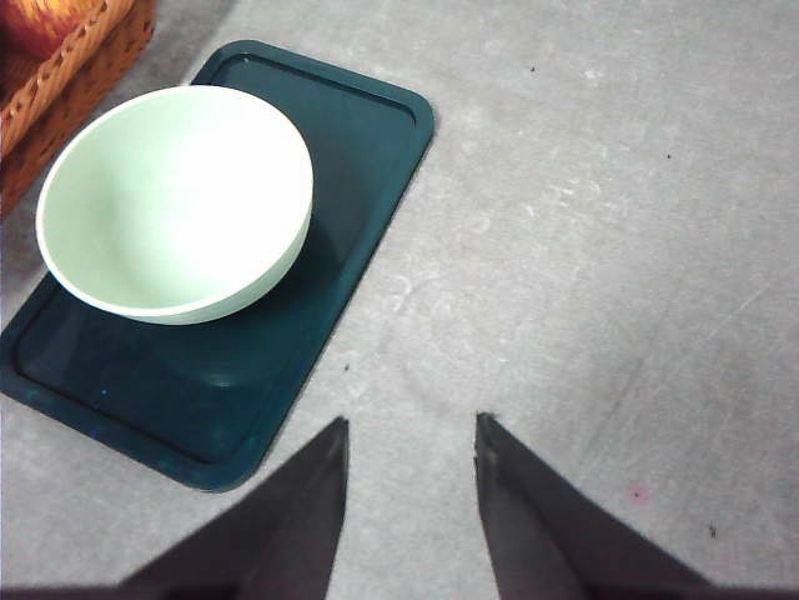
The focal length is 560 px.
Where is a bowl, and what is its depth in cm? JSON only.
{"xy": [175, 199], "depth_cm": 33.1}
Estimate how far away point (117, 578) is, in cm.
26.8
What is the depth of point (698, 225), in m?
0.335
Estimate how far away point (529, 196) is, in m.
0.346
